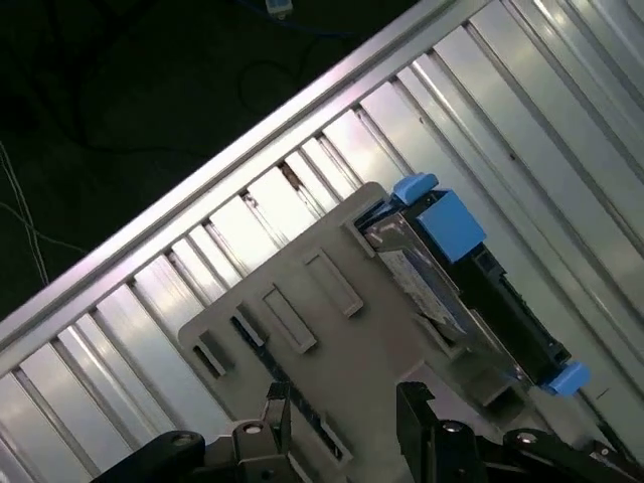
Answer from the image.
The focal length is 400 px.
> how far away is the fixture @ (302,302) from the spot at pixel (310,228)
about 6.0cm
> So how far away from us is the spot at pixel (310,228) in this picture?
about 32.6cm
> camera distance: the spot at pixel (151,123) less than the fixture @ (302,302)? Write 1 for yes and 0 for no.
0
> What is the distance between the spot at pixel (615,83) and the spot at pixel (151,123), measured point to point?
about 112.5cm
